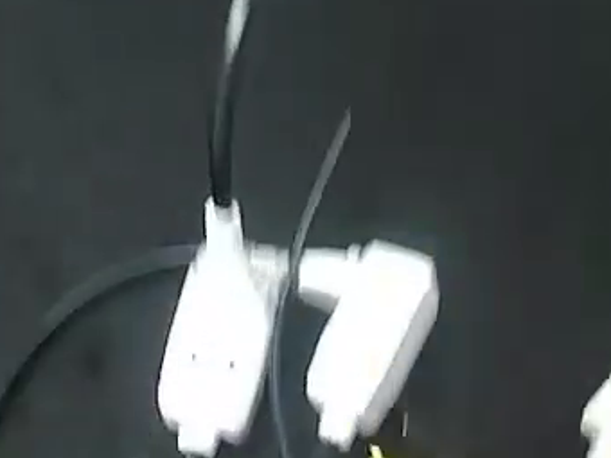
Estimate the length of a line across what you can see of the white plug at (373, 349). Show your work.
Physical size ≈ 5.0 cm
Edge pixels: (364, 249), (380, 424)
Size in pixels = √((380 − 364)² + (424 − 249)²) = 176 px
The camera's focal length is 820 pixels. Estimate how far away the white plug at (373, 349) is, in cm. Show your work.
Depth = focal length × physical size ÷ size in pixels = 820 × 5.0 ÷ 176 = 23.3 cm
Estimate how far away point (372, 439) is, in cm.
25.3
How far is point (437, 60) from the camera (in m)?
0.299
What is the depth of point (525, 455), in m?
0.247
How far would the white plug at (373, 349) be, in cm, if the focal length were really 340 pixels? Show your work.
Depth = focal length × physical size ÷ size in pixels = 340 × 5.0 ÷ 176 = 9.7 cm
